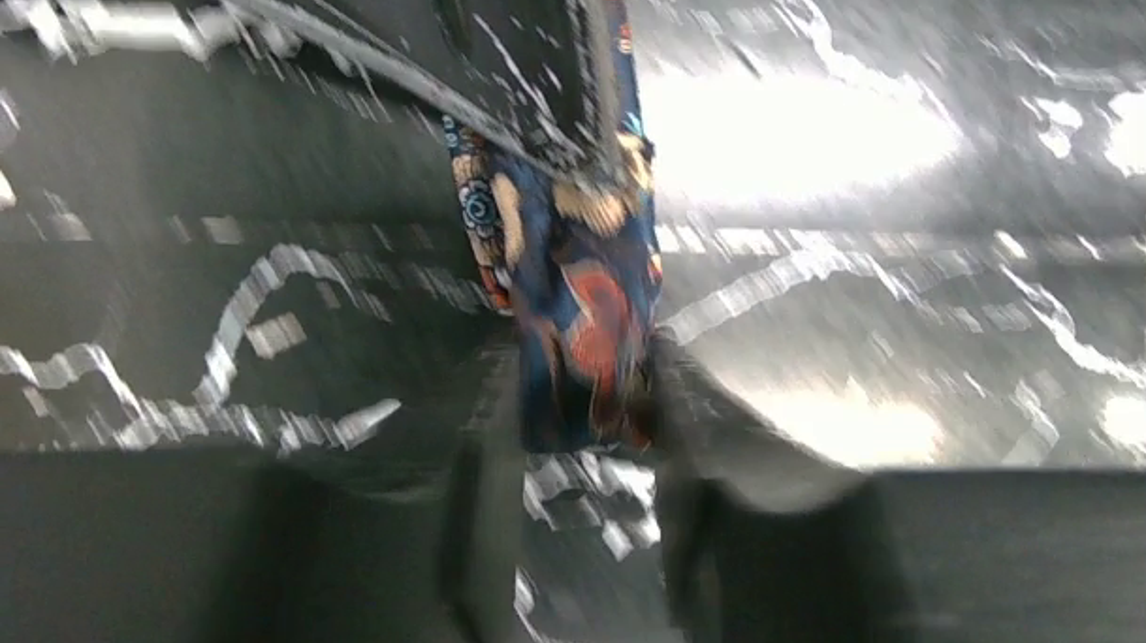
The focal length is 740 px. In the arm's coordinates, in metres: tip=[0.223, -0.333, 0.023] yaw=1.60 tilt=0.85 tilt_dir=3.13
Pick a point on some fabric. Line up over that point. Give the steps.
Fabric: pixel (567, 254)
Going straight down, the gripper lands at: (595, 342)
Offset right in the picture ≈ -0.006 m
Offset up in the picture ≈ 0.018 m
Picture right, in the arm's axes = (cos(yaw), sin(yaw)) = (cos(1.60), sin(1.60)) = (-0.029, 1.000)
Picture up, in the arm's axes = (-sin(yaw), cos(yaw)) = (-1.000, -0.029)
Move = offset right × picture right + offset up × picture up = -0.006 × (-0.029, 1.000) + 0.018 × (-1.000, -0.029) = (-0.018, -0.007) m
Target = tip + move = (0.223, -0.333) + (-0.018, -0.007) = (0.205, -0.340) m
Distance to move = √((-0.018)² + (-0.007)²) = 0.019 m
Lined up to begin with (within 0.02 m)? 0.019 < 0.02, so yes
